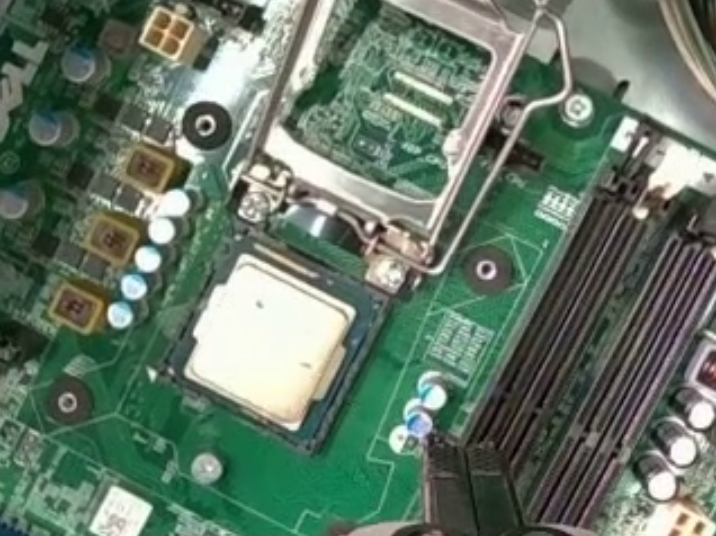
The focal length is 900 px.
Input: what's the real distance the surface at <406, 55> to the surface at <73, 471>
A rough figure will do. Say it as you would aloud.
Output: Thirteen centimetres.
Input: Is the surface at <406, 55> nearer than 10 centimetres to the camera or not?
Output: No.
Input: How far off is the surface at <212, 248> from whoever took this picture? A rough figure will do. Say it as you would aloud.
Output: Twenty-two centimetres.
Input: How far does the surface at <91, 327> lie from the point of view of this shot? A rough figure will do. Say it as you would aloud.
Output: Twenty-one centimetres.
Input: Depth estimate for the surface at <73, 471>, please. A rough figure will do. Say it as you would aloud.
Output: Twenty-three centimetres.
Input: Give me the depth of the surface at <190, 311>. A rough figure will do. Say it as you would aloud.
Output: Twenty-two centimetres.
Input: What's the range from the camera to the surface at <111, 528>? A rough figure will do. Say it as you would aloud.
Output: Twenty-three centimetres.
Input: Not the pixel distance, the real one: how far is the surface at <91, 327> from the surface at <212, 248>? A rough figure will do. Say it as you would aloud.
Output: Three centimetres.
